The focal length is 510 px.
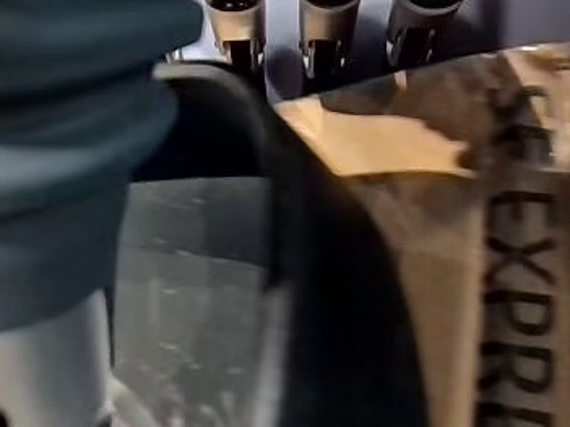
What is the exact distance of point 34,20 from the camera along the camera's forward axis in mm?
48

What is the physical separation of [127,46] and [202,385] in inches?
3.37

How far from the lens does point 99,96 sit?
0.188ft

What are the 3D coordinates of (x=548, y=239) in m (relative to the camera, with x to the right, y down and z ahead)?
(0.059, 0.006, 0.116)

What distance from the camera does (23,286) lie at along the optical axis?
0.200ft

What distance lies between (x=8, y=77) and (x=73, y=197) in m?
0.015

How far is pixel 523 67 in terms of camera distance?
0.128 metres

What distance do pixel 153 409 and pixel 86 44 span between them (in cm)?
9.3

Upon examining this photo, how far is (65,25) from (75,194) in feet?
0.059

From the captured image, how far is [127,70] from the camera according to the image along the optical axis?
5.8cm

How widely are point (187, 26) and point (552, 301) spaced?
95mm

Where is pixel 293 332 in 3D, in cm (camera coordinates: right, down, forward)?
(0.1, 1.9, 8.5)

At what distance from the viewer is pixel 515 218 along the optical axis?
11.8 centimetres

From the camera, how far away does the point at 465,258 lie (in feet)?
0.383

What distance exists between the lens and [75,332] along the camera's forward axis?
6.9 centimetres

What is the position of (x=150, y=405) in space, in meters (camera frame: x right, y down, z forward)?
(-0.031, 0.044, 0.121)

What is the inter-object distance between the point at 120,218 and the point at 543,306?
9.1cm

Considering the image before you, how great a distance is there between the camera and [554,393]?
10.6 centimetres
